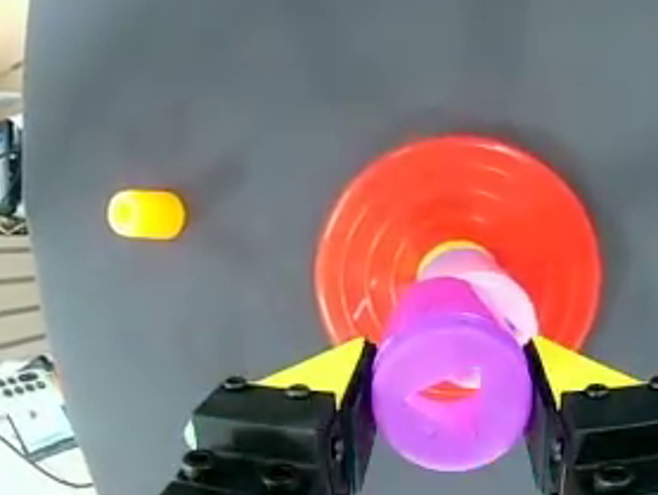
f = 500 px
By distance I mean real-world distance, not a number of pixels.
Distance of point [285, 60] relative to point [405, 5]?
8.8 cm
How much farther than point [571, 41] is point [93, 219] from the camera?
9.7 cm
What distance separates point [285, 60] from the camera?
32.0 cm
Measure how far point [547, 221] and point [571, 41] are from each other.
12.0 cm
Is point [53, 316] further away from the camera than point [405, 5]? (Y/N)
Y
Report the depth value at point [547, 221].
26.3 cm
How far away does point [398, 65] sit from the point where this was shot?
30.0 cm
